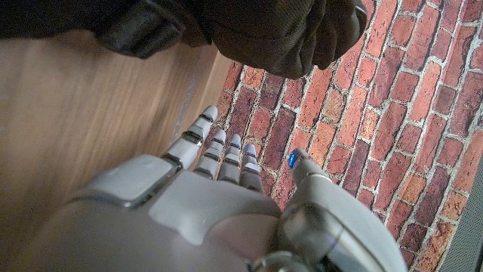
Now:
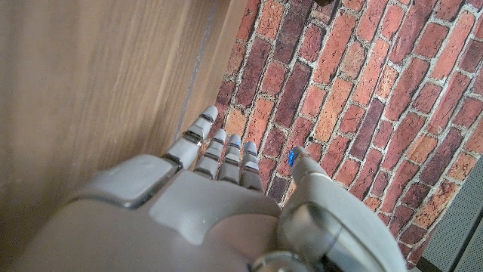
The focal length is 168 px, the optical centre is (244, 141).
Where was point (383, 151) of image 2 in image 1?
[374, 191]
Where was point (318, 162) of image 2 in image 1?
hidden
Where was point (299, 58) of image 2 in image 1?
[283, 105]
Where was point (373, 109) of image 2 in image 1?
[359, 150]
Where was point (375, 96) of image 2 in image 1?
[359, 137]
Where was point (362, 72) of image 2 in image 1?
[344, 116]
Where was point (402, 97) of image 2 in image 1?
[386, 138]
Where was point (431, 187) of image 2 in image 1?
[427, 228]
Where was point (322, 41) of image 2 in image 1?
[303, 90]
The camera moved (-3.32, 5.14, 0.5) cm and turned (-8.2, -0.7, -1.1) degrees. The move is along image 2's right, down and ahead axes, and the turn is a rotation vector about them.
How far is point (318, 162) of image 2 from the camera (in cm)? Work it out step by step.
Same point in image 1: hidden, so can't triangulate
Depth ≈ 58.4 cm
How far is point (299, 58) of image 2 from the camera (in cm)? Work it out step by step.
Same point in image 1: (283, 105)
Lens distortion: small, but non-square pixels can throw off triangulation
Depth ≈ 51.1 cm
